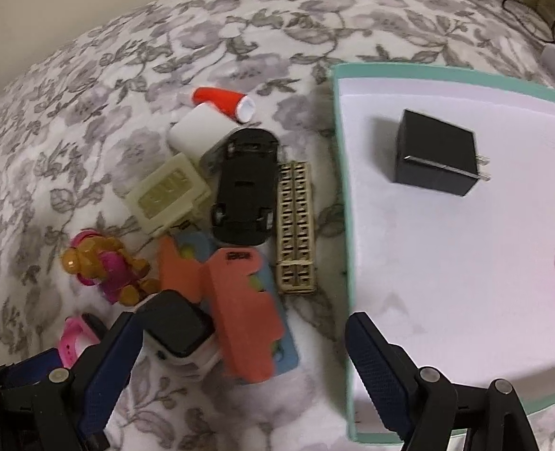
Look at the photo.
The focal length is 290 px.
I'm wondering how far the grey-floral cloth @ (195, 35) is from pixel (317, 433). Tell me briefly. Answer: They're about 39.3 cm apart.
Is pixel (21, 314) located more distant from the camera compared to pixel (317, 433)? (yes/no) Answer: Yes.
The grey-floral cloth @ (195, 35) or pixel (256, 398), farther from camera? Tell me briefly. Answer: The grey-floral cloth @ (195, 35), it's more distant.
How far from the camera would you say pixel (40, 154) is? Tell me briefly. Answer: The camera is 27.1 cm from pixel (40, 154).
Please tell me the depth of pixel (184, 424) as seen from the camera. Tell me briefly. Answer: Pixel (184, 424) sits about 14.2 cm away.
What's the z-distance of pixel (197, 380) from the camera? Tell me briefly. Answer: Estimated at 15.3 cm.
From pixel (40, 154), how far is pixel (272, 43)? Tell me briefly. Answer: approx 30.9 cm
